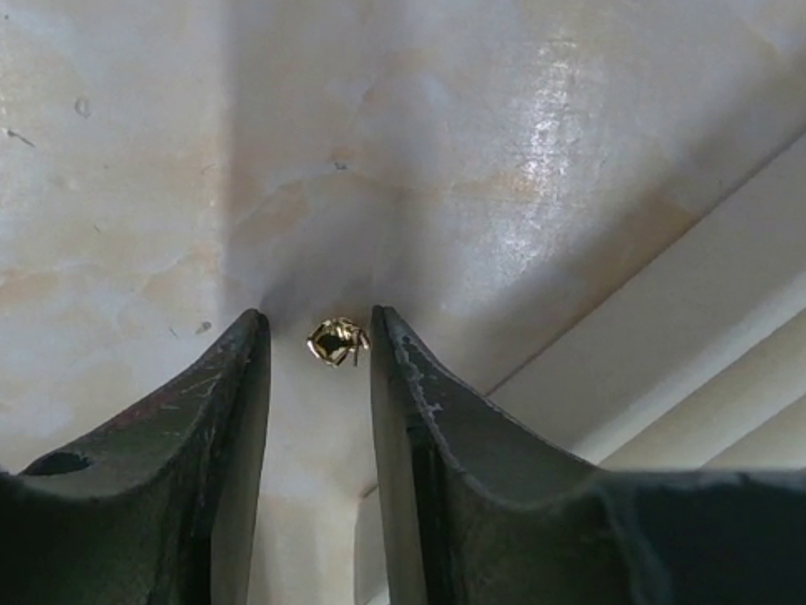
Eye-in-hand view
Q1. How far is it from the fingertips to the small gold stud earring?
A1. 0.7 centimetres.

